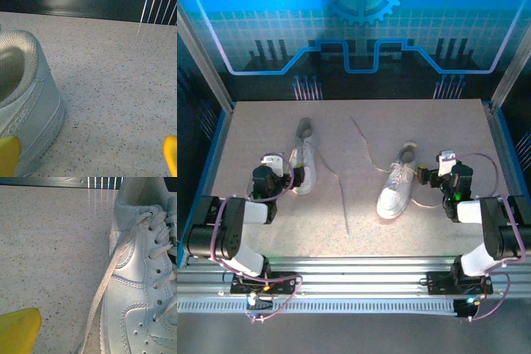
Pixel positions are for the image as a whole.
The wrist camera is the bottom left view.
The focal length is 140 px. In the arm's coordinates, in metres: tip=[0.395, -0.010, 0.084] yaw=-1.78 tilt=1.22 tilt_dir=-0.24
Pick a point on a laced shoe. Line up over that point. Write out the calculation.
Laced shoe: at (139, 298)
Spot straight below the gripper: (107, 337)
Gap right in the image: about 0.024 m
Gap up in the image: about 0.023 m
Image right, in the arm's axes = (cos(yaw), sin(yaw)) = (cos(-1.78), sin(-1.78)) = (-0.208, -0.978)
Image up, in the arm's axes = (-sin(yaw), cos(yaw)) = (0.978, -0.208)
Move = gap right * image right + gap up * image up = 0.024 * (-0.208, -0.978) + 0.023 * (0.978, -0.208) = (0.018, -0.028) m
Target = tip + move = (0.395, -0.010) + (0.018, -0.028) = (0.413, -0.038) m
Length of the move = sqrt(0.018^2 + (-0.028)^2) = 0.033 m
Lined up to begin with (within 0.02 m)? 0.033 >= 0.02, so no
